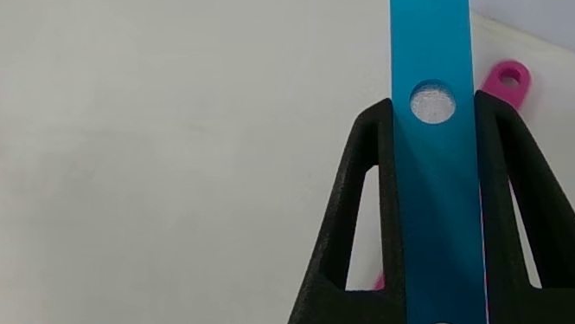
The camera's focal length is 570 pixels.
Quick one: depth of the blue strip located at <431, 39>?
About 15.0 centimeters.

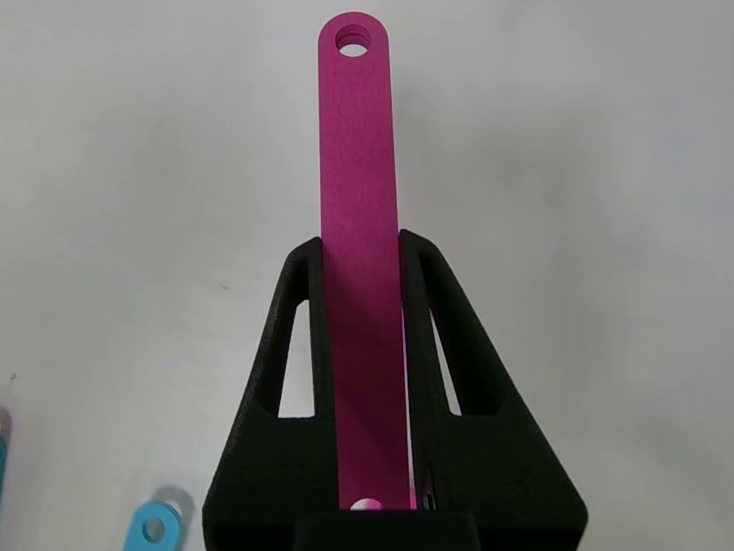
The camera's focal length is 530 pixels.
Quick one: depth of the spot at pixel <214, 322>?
About 22.2 centimeters.

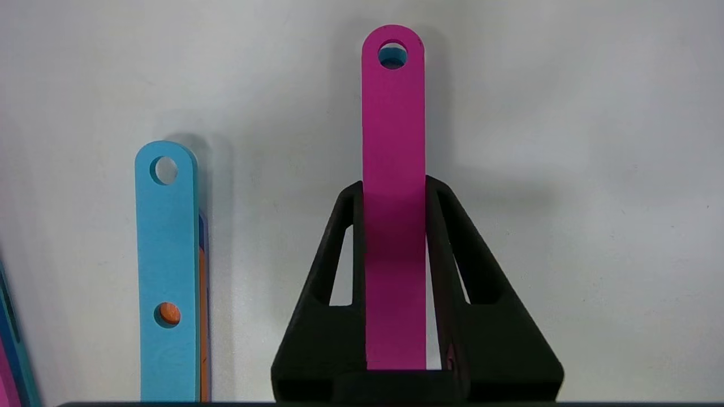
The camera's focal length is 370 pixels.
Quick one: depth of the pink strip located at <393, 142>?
About 11.4 centimeters.

